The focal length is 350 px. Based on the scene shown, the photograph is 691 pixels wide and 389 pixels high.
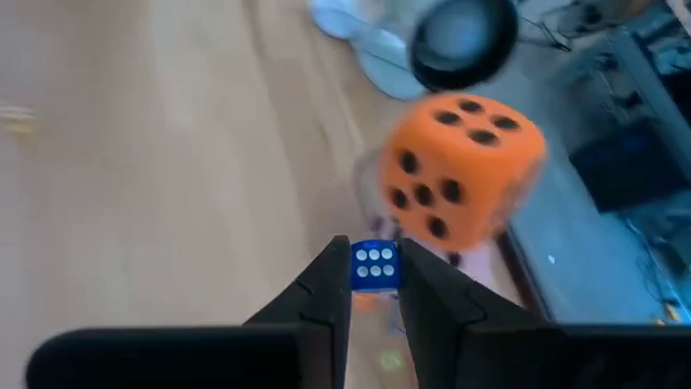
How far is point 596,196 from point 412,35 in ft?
8.016

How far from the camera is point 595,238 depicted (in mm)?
2067

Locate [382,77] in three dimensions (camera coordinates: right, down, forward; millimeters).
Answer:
(48, -142, 430)

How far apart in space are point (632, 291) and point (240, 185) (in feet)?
8.401

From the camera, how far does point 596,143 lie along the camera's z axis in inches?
85.53

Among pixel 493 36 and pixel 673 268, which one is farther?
pixel 673 268

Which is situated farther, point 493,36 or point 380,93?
point 380,93

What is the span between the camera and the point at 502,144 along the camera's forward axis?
198mm

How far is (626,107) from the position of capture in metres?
2.344

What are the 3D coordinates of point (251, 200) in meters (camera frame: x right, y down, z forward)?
(-0.077, 0.006, 0.294)

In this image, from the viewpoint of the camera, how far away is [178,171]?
0.898ft

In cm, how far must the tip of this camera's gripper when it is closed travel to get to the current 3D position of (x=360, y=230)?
22.8

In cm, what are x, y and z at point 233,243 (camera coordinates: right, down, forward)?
(-8.6, 3.9, 27.4)

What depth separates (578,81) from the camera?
2613 mm

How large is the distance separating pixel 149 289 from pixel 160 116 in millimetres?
137

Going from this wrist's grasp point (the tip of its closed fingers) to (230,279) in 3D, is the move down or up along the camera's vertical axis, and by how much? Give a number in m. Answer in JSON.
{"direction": "down", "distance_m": 0.046}

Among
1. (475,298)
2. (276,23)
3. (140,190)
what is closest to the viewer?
(475,298)

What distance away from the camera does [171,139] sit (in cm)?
28.0

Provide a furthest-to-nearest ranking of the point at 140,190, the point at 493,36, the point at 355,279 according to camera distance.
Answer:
the point at 493,36, the point at 140,190, the point at 355,279

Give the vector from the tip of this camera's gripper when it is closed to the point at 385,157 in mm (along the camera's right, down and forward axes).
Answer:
(18, -42, 123)

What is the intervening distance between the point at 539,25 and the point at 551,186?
1656 mm

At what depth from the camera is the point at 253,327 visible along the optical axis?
0.120 feet

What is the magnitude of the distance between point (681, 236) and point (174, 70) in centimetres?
319.6

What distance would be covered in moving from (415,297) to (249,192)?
23.4 centimetres

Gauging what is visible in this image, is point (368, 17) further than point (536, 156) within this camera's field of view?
Yes

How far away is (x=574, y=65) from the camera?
2.581 metres

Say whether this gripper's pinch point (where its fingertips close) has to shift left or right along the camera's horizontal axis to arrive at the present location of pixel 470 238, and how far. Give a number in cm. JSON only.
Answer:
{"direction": "right", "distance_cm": 6.9}
